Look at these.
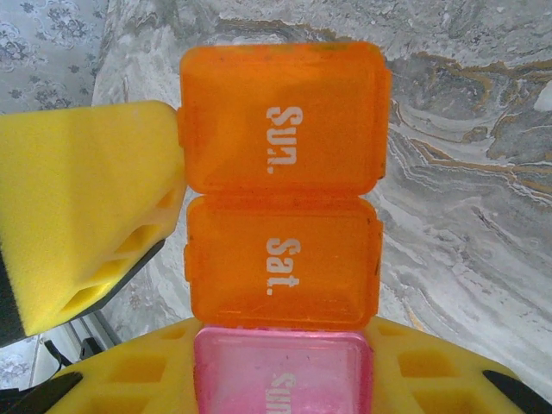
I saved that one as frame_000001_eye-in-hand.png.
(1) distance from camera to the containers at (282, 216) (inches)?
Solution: 2.7in
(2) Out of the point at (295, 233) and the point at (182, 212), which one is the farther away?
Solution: the point at (182, 212)
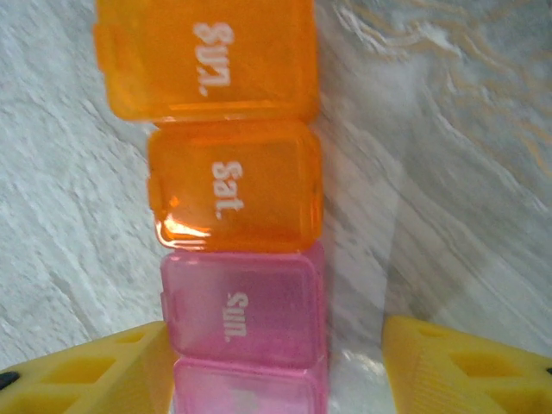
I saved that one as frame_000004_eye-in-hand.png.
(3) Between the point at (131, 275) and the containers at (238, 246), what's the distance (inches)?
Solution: 2.3in
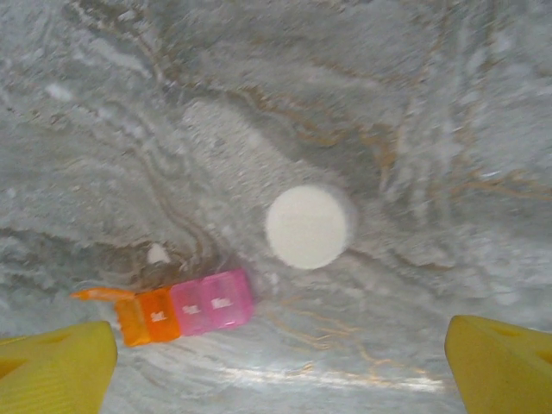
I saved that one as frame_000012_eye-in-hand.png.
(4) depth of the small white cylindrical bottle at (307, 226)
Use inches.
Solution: 6.3in
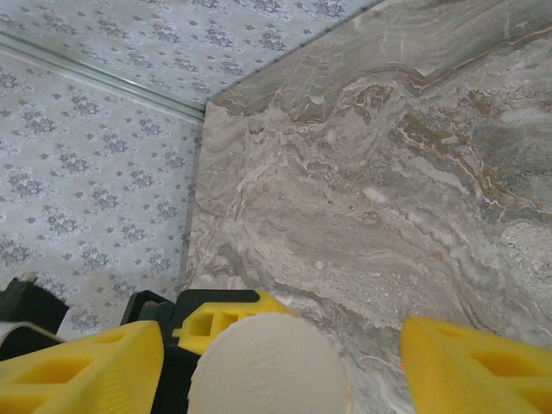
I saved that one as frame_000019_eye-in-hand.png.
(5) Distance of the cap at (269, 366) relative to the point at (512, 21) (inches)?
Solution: 14.9in
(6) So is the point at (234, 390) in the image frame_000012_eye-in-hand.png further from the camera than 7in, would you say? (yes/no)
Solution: yes
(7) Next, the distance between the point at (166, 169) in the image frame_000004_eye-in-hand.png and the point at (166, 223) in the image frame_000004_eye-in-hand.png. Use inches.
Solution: 0.5in
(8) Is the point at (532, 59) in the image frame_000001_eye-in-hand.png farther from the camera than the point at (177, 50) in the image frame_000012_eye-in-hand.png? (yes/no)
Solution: no
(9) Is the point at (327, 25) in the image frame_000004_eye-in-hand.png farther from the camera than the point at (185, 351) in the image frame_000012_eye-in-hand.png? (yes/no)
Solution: no
